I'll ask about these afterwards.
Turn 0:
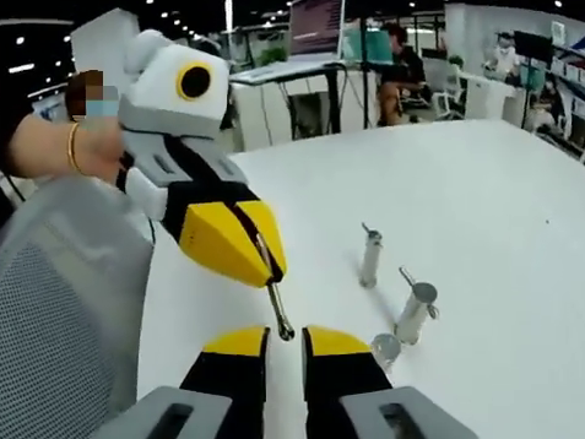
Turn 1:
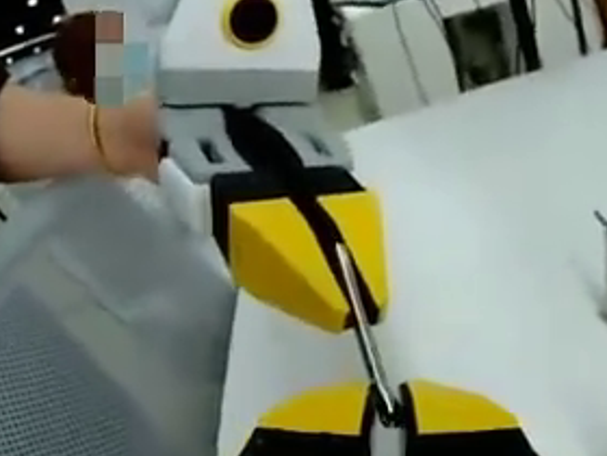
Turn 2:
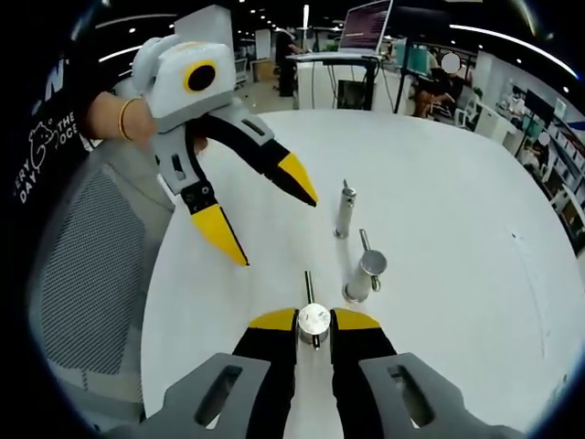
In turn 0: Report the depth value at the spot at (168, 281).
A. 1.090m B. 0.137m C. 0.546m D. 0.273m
D. 0.273m
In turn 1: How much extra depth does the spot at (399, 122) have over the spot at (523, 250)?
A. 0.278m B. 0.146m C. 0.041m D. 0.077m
A. 0.278m
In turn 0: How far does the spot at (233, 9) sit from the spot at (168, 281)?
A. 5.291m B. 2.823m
A. 5.291m
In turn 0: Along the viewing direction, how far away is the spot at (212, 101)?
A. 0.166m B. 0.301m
A. 0.166m
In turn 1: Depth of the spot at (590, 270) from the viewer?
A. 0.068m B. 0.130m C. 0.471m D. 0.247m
D. 0.247m
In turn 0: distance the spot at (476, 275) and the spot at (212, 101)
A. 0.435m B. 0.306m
B. 0.306m
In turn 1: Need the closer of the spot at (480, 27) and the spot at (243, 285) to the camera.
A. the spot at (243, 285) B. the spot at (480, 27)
A. the spot at (243, 285)
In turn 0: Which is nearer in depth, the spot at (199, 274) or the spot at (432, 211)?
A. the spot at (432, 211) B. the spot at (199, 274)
B. the spot at (199, 274)
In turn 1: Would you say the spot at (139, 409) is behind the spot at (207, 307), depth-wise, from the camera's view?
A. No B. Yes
A. No
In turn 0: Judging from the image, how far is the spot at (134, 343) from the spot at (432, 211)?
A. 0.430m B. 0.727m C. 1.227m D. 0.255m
A. 0.430m
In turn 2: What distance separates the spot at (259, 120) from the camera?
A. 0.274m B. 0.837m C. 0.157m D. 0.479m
C. 0.157m
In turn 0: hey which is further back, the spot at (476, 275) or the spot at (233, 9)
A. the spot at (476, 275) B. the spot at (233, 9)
B. the spot at (233, 9)
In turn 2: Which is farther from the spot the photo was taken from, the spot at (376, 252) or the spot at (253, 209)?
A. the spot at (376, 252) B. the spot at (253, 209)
B. the spot at (253, 209)
